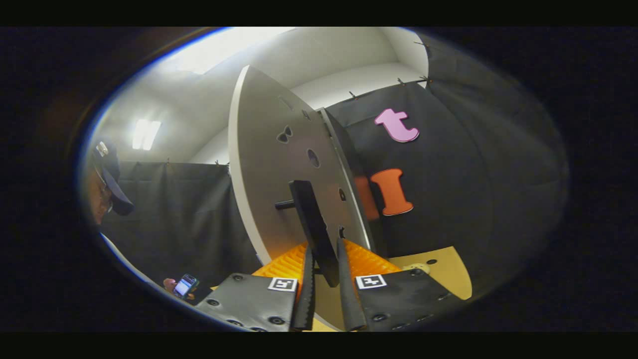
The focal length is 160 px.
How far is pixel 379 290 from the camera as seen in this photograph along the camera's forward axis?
56mm

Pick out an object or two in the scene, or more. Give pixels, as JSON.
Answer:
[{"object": "black bar handle", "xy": [312, 227]}, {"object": "white cabinet door", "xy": [278, 164]}, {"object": "yellow desk", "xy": [448, 269]}]

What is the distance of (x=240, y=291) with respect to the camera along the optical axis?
0.054 m

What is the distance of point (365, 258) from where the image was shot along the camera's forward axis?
100 millimetres

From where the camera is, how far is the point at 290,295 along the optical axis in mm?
56

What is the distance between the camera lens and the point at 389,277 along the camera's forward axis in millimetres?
64

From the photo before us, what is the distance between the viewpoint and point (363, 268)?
0.285 ft

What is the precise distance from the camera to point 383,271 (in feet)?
0.261
